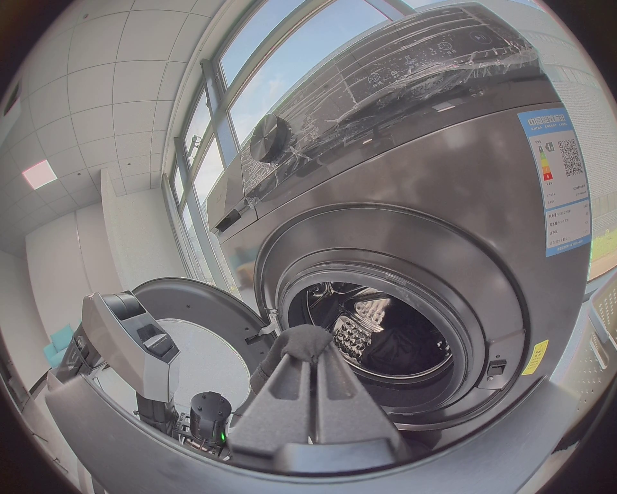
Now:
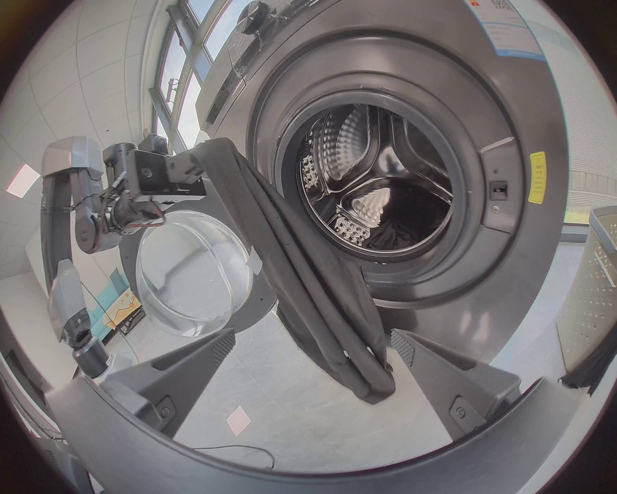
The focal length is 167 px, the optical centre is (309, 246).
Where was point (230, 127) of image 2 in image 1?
[240, 245]
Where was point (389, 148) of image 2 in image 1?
hidden
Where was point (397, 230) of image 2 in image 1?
[399, 340]
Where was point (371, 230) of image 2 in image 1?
[373, 335]
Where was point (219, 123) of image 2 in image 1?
[229, 235]
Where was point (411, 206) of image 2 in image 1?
[413, 314]
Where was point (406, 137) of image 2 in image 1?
hidden
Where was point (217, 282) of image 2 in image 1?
[214, 387]
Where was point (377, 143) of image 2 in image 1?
hidden
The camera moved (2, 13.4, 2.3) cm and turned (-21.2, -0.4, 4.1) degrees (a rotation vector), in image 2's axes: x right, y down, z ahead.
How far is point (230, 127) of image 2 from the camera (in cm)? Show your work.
Match in image 1: (240, 245)
Lens distortion: too large to triangulate
Depth ≈ 27.1 cm
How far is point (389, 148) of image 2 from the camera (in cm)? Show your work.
Match in image 1: hidden, so can't triangulate
Depth ≈ 37.1 cm
